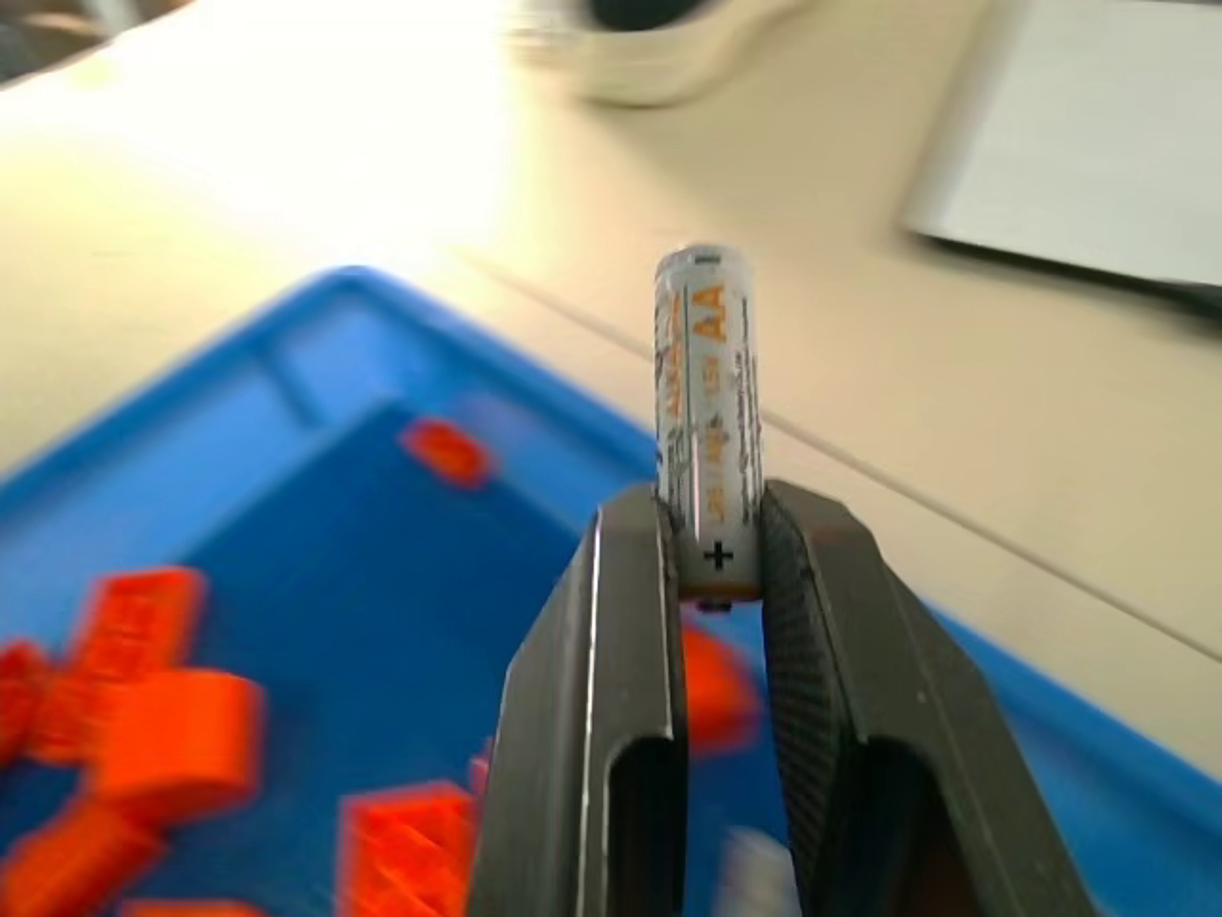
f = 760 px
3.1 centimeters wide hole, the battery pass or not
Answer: Yes.
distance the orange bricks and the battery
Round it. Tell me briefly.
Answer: approx 18 centimeters
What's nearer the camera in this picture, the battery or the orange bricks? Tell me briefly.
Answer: The battery is closer.
